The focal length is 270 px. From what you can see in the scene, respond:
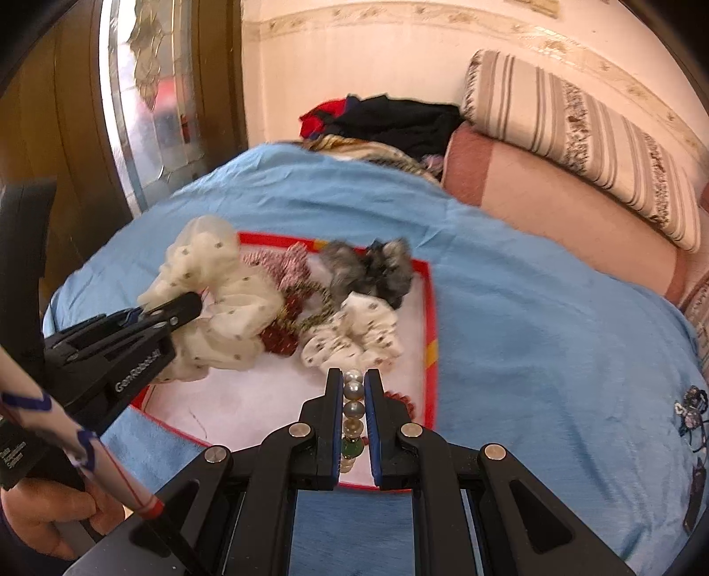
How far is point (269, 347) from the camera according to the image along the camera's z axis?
0.25m

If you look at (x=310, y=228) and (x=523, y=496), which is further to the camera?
(x=310, y=228)

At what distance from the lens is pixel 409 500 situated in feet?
0.57

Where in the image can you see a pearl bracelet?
(353, 390)

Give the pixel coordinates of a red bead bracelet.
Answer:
(398, 396)

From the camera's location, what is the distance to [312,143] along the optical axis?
2.057 ft

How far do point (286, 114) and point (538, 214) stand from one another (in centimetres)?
101.7

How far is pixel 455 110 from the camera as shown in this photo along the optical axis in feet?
1.93

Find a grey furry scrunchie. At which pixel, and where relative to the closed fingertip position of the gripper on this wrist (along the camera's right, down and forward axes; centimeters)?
(367, 266), offset (1.8, -7.9, 16.1)

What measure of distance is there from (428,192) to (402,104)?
0.34m

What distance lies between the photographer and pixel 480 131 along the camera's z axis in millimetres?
474

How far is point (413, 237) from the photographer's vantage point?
0.42 m

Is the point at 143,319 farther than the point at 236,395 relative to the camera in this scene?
No

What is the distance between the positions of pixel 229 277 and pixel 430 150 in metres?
0.65

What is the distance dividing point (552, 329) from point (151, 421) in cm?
48.8

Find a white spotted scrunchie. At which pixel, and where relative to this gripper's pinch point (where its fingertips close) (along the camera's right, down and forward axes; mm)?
[355,336], offset (3, -9, 113)

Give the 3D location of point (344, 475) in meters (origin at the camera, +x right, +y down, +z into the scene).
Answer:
(-0.005, 0.134, 0.186)

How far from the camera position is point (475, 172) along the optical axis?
523 millimetres

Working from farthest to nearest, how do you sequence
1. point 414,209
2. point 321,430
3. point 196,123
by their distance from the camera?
point 196,123, point 414,209, point 321,430

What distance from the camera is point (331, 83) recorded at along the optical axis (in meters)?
0.75

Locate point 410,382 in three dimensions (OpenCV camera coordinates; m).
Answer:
(0.057, 0.072, 0.247)
